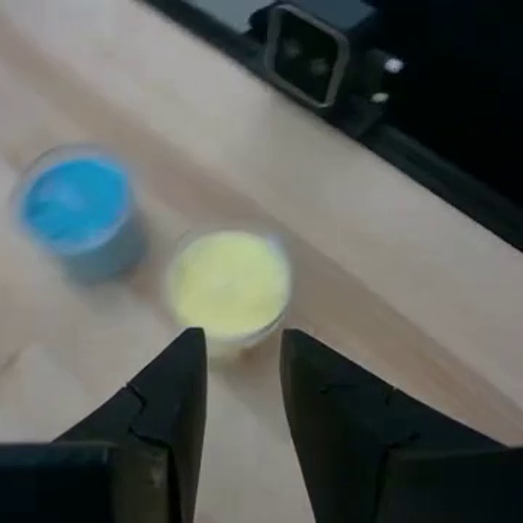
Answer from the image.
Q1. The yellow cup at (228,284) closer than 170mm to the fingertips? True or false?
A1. True.

